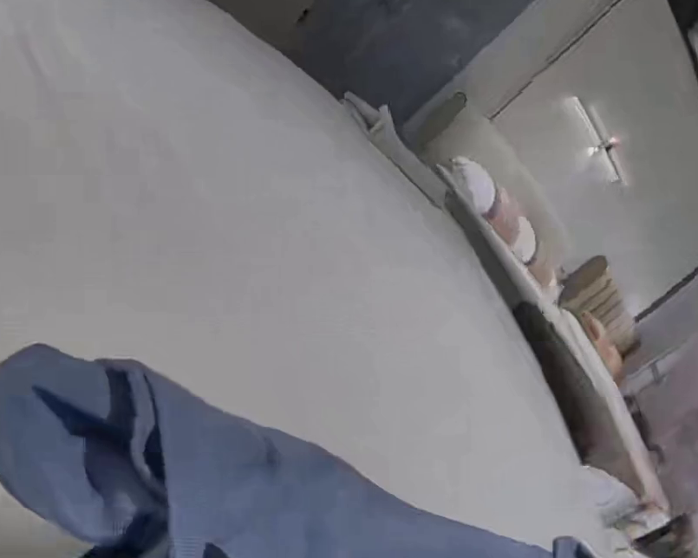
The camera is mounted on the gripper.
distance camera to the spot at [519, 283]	2.39 m
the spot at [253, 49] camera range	0.98 m
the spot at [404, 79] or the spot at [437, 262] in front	the spot at [437, 262]
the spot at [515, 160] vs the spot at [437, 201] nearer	the spot at [437, 201]
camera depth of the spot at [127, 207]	0.28 m
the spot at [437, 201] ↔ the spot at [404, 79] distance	2.04 m
